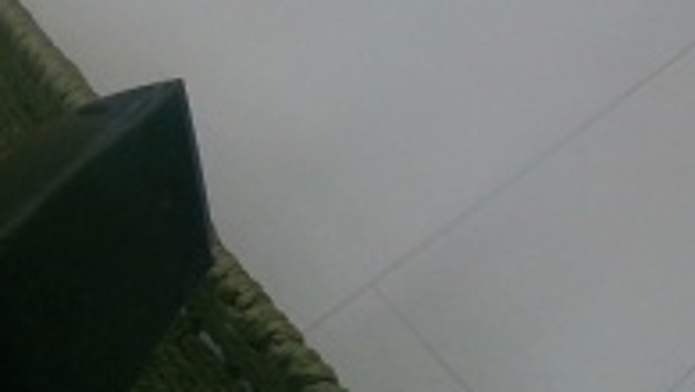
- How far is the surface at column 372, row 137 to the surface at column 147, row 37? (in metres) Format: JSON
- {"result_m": 0.108}
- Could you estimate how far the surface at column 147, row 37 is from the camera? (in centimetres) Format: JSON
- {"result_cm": 33.8}
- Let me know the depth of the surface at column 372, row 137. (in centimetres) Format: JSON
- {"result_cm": 29.9}
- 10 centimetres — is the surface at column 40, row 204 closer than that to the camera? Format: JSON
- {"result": true}
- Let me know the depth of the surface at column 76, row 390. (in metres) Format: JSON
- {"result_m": 0.078}
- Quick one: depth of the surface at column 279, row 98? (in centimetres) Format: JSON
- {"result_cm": 31.3}
